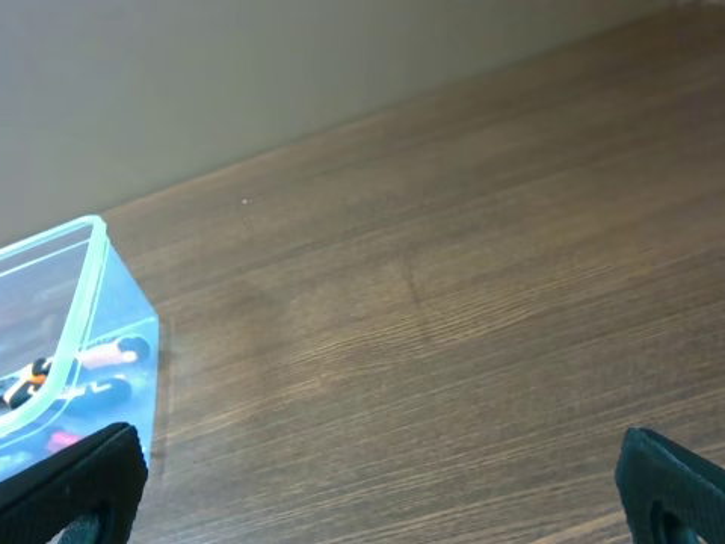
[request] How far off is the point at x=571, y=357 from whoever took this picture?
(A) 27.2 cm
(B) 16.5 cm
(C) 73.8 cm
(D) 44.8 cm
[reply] (A)
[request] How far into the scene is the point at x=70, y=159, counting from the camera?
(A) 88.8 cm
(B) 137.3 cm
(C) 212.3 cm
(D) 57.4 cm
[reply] (D)
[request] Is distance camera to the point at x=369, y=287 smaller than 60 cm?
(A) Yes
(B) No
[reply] (A)
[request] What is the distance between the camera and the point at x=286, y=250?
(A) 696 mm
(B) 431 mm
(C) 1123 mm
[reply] (B)
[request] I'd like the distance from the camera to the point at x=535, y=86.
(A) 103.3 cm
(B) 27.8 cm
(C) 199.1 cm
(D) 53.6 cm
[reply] (D)
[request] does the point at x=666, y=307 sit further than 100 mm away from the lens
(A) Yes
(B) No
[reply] (A)
